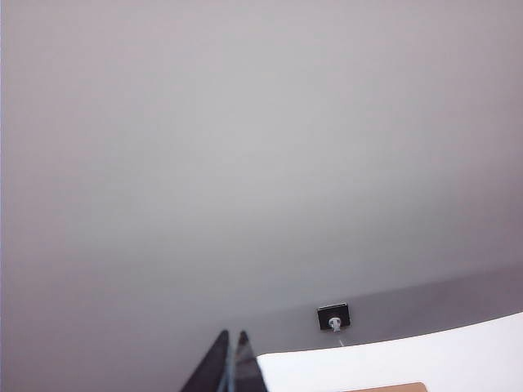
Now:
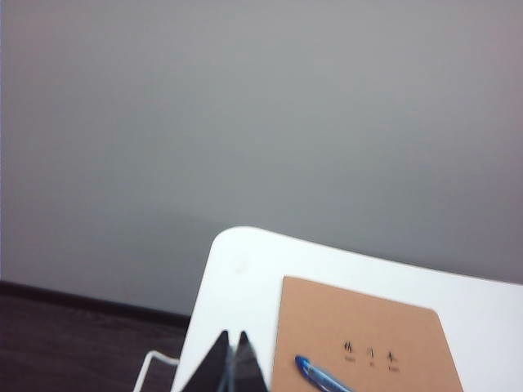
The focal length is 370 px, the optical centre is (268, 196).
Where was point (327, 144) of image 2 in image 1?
[310, 228]
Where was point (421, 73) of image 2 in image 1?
[358, 152]
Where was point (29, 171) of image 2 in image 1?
[86, 337]
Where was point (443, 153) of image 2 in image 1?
[408, 199]
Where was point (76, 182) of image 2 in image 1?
[125, 332]
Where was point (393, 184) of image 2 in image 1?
[380, 236]
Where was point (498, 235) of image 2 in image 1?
[492, 239]
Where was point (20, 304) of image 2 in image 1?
out of view
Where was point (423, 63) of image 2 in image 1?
[356, 144]
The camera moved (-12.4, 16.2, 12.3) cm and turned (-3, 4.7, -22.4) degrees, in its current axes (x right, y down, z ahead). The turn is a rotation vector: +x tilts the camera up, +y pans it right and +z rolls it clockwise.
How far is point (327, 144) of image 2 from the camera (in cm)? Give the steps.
Same point in image 1: (310, 228)
Lens distortion: small
With the camera's turn undone = (310, 228) rotated by (3, -4.7, 22.4) degrees = (269, 217)
Disparity in y = 217 − 144 = 73 px
Pixels from centre = 217 − 196 = 21 px
Depth = (focal length × move down − pixels from centre × move ahead) / disparity = (370 × 16.2 − 21 × 12.3) / 73 = (5994 − 258.3) / 73 = 5735.7 / 73 = 78.6 cm
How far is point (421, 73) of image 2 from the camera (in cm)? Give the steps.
Same point in image 1: (358, 152)
Lens distortion: small
With the camera's turn undone = (358, 152) rotated by (3, -4.7, 22.4) degrees = (341, 165)
Disparity in y = 165 − 73 = 92 px
Pixels from centre = 165 − 196 = -31 px
Depth = (focal length × move down − pixels from centre × move ahead) / disparity = (370 × 16.2 − (-31) × 12.3) / 92 = (5994 − (-381.3)) / 92 = 6375.3 / 92 = 69.3 cm
